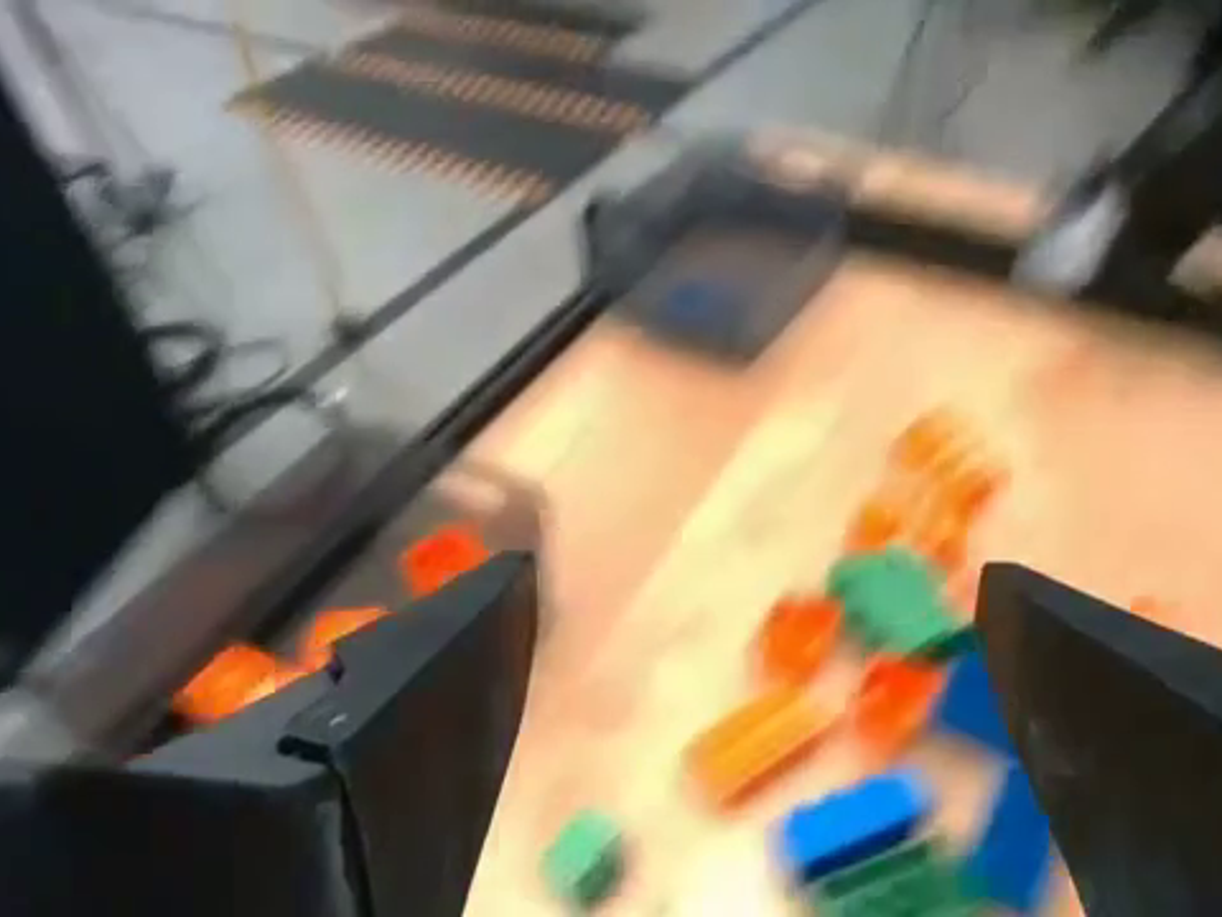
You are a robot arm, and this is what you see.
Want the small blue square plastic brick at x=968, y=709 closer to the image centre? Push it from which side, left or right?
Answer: Right.
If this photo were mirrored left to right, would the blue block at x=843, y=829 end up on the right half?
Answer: No.
